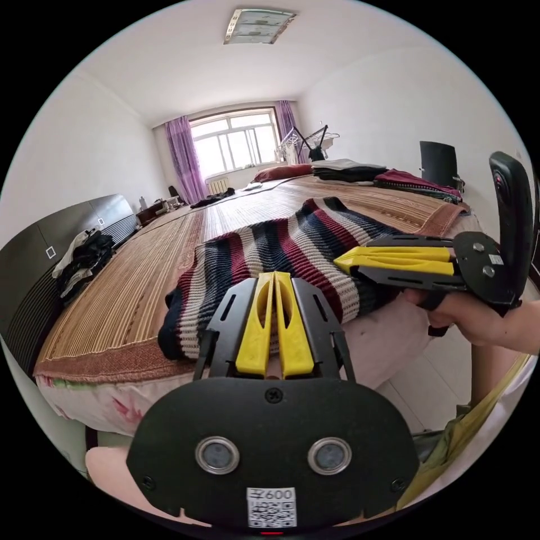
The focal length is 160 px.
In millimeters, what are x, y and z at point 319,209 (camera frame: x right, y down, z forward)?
(139, -190, 425)

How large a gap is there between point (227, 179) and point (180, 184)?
60.74 inches

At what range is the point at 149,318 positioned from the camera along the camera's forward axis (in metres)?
0.275

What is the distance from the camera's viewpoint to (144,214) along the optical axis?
7.294 ft

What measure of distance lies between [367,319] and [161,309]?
0.394 metres

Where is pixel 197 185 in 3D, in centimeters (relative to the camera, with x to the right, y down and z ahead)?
(-230.2, -277.6, 414.8)

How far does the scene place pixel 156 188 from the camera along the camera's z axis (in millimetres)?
3151

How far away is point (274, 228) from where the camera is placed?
1.287 feet

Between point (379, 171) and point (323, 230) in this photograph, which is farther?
point (379, 171)

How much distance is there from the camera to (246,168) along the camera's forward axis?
464.7cm

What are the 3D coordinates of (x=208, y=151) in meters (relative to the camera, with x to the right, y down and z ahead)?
(-2.021, -3.951, 3.940)

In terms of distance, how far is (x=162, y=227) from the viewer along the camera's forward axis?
1122 mm

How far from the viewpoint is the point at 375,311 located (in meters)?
0.210

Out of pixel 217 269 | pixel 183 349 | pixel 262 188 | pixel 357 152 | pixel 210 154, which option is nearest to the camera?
pixel 183 349

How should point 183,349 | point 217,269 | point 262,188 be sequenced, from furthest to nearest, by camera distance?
point 262,188
point 217,269
point 183,349

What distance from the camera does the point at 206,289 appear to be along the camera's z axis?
25.5 centimetres

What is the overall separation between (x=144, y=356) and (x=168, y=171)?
558.3 centimetres

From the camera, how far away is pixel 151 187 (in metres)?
2.903

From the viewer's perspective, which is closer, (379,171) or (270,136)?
(379,171)

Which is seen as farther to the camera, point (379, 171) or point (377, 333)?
point (379, 171)

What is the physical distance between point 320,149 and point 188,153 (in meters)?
3.720

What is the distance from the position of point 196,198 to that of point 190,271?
5200 millimetres

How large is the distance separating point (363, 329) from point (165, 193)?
533.8 centimetres
